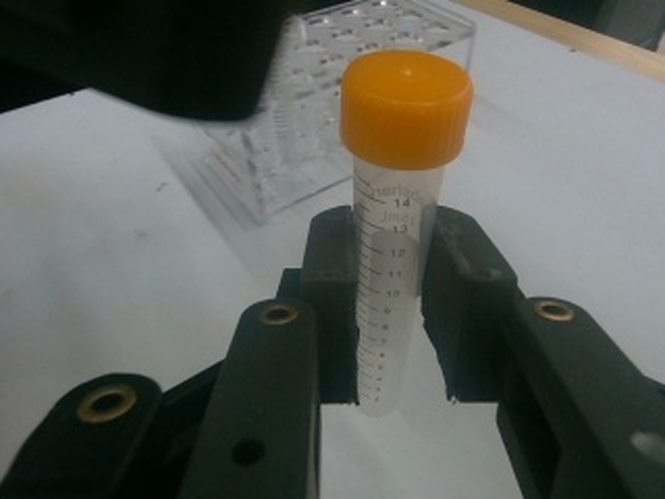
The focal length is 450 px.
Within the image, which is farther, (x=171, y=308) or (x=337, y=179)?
(x=337, y=179)

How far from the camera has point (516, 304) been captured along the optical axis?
0.074 m

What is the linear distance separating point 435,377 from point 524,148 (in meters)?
0.182

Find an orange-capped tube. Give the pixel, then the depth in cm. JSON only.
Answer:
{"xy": [397, 219], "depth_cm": 8.1}

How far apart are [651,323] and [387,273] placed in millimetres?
178

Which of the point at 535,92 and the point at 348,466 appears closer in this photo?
the point at 348,466

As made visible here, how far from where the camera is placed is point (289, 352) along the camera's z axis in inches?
2.53

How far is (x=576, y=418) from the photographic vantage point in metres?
0.052

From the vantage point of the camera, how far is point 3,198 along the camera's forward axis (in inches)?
11.06

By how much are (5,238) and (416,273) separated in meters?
0.258

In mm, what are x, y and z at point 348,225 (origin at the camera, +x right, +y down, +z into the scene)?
(3, -5, 94)

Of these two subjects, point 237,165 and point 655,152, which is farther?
point 655,152

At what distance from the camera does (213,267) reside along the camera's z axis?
0.775 feet

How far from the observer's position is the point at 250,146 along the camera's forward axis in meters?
0.222

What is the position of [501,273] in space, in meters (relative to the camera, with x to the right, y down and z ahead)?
(0.029, 0.004, 0.075)

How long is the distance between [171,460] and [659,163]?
0.329 metres

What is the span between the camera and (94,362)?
202 millimetres

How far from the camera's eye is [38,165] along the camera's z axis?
0.302 meters
